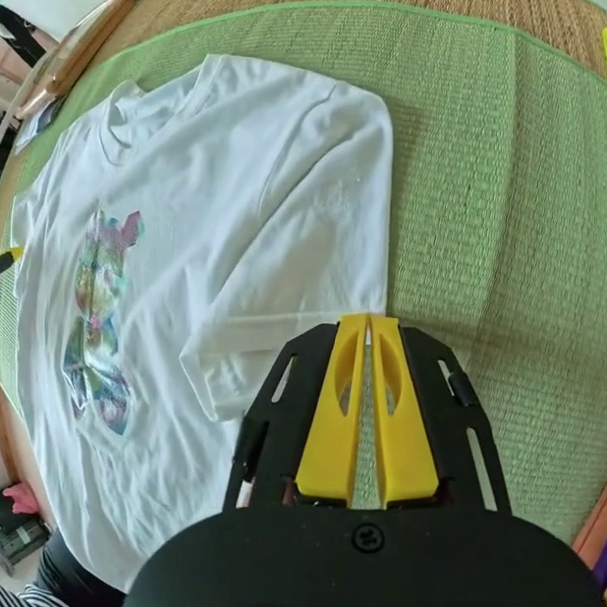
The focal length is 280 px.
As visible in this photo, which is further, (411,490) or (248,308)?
(248,308)

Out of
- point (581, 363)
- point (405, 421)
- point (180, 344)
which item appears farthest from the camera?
point (180, 344)

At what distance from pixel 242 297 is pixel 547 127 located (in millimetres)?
303

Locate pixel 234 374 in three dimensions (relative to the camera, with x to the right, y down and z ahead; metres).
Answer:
(-0.056, 0.054, 0.214)

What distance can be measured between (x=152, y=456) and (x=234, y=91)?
379 mm

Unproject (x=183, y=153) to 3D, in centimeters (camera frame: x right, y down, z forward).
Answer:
(-13.0, -15.1, 25.6)

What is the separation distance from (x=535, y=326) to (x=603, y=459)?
0.539 ft

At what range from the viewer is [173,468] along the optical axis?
24.1cm

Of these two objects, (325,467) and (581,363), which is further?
(581,363)

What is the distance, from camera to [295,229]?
21.0 centimetres

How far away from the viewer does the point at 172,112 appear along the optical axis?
26.7 cm

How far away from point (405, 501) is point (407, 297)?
0.153m

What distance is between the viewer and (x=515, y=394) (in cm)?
15.8

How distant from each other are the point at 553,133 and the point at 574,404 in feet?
0.796

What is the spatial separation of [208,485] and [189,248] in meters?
0.221

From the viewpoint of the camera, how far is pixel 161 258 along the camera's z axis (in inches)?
9.97

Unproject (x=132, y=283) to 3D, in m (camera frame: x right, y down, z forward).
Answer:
(-0.179, -0.023, 0.265)

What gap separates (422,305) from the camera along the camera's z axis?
182 mm

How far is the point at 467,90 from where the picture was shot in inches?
6.91

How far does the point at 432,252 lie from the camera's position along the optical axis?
0.181m

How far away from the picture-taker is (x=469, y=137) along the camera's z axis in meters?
0.175

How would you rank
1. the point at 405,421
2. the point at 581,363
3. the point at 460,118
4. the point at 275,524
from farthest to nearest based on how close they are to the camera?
the point at 460,118
the point at 581,363
the point at 405,421
the point at 275,524
